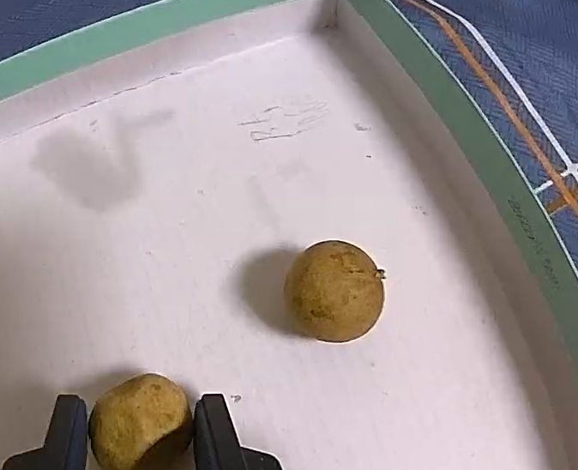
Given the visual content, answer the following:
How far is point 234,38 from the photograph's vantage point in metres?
0.18

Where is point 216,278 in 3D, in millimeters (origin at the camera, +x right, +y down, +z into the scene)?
(-20, 12, 147)

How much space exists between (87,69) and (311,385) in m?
0.12

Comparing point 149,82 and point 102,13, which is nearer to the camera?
point 149,82

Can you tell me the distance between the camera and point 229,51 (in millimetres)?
183

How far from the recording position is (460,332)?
142mm

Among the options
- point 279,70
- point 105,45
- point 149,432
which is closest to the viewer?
point 149,432

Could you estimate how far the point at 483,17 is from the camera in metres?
0.21

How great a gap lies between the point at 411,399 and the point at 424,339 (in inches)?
0.66

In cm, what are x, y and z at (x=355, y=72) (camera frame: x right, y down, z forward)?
(2.6, -5.7, 18.2)

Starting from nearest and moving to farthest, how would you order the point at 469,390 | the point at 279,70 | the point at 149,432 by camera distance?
the point at 149,432
the point at 469,390
the point at 279,70

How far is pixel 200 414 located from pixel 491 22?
0.640 feet

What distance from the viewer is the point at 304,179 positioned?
16.2 centimetres

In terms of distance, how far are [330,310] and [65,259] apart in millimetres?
82

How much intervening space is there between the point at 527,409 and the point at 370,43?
0.13 metres

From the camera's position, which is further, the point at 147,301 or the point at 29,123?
the point at 29,123

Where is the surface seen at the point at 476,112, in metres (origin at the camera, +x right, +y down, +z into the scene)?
(0.055, -0.034, 0.142)

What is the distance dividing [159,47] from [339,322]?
0.11 metres

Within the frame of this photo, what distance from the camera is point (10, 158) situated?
0.539ft

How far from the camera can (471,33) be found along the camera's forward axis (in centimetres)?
19.0

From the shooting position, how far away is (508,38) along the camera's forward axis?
7.85 inches

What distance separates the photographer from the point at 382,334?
14.1cm

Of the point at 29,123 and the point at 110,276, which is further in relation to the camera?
the point at 29,123
